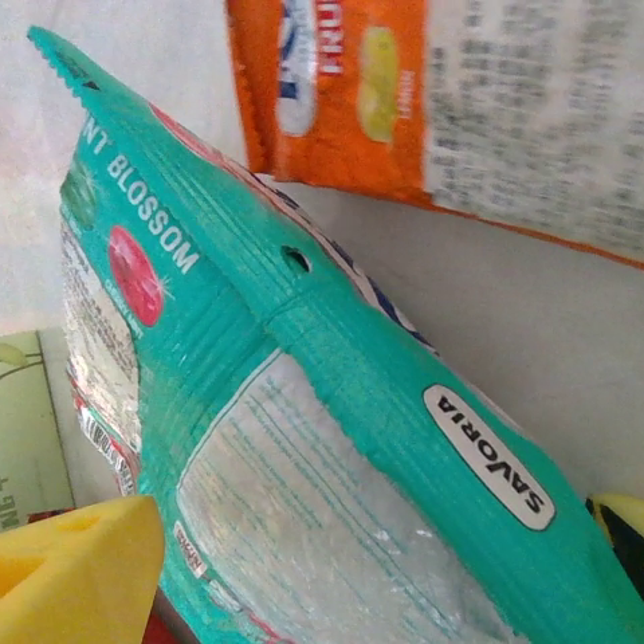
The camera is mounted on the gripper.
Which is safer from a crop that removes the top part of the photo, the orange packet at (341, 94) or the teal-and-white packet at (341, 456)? the teal-and-white packet
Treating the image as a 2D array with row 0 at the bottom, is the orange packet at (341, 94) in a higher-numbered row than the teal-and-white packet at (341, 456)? yes
